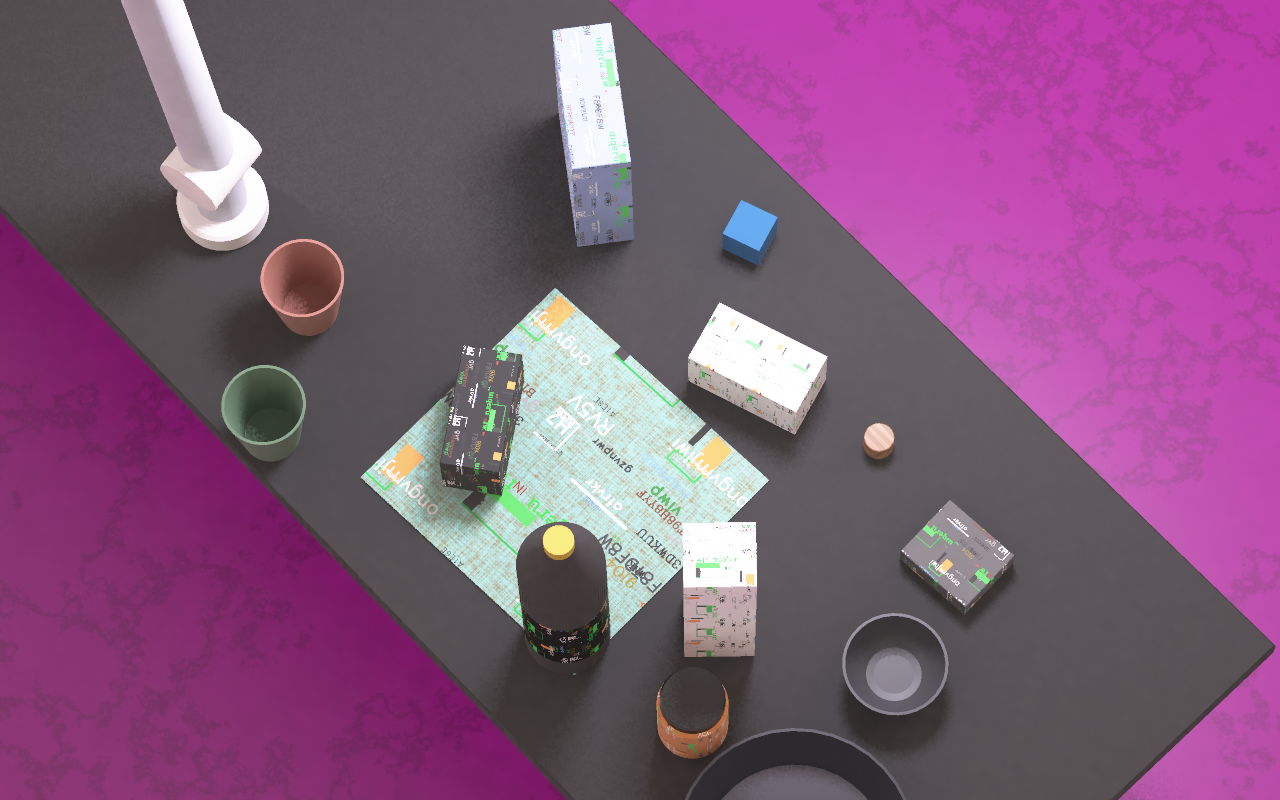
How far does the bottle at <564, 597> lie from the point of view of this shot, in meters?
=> 4.46 m.
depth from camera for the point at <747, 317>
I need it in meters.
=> 4.74 m.
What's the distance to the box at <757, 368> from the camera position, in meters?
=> 4.72 m.
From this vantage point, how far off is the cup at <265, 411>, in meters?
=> 4.79 m.
